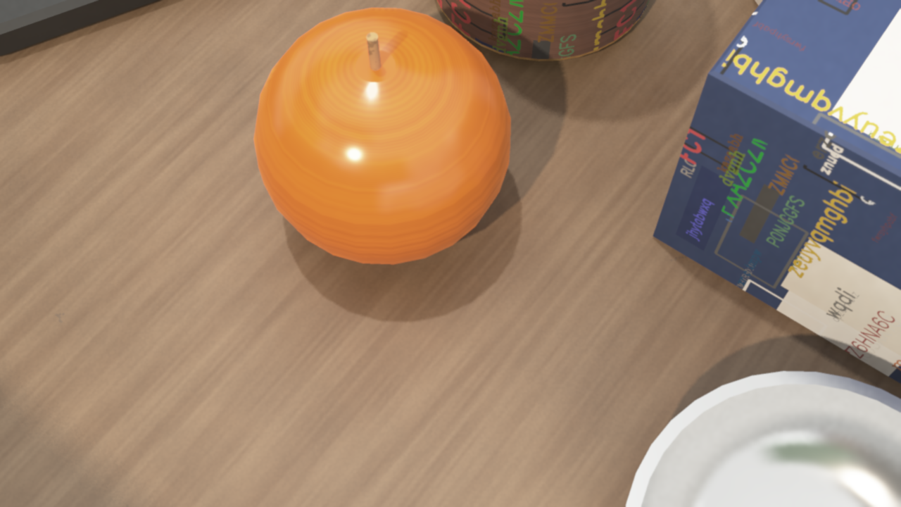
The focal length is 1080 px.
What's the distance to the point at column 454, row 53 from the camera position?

24.5 cm.

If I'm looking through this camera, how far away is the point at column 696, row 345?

26.9 cm.

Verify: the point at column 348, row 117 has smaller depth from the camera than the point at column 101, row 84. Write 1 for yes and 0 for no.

1

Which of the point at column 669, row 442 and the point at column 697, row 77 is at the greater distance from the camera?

The point at column 697, row 77.

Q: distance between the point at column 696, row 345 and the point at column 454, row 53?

9.4 cm.

